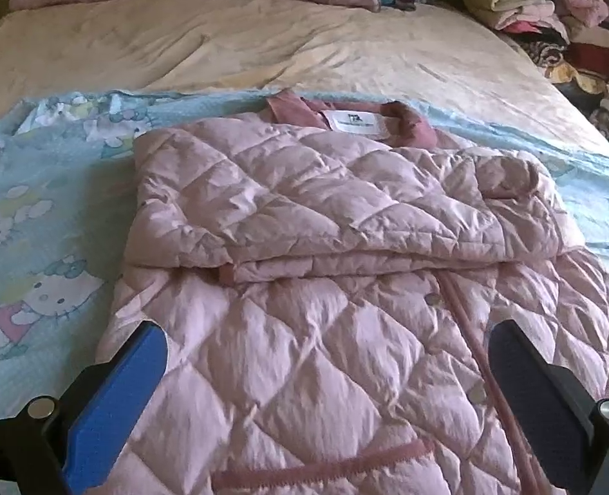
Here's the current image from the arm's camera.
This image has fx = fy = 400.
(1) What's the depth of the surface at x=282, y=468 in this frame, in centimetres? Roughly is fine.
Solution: Maybe 21 centimetres.
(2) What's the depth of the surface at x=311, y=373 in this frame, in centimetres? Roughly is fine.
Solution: Maybe 26 centimetres.
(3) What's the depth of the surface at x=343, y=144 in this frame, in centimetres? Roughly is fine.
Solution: Maybe 39 centimetres.
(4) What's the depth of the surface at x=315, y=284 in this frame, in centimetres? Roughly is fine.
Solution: Maybe 32 centimetres.
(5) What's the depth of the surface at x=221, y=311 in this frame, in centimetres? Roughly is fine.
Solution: Maybe 29 centimetres.
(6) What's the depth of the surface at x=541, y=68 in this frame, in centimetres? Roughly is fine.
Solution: Maybe 137 centimetres.
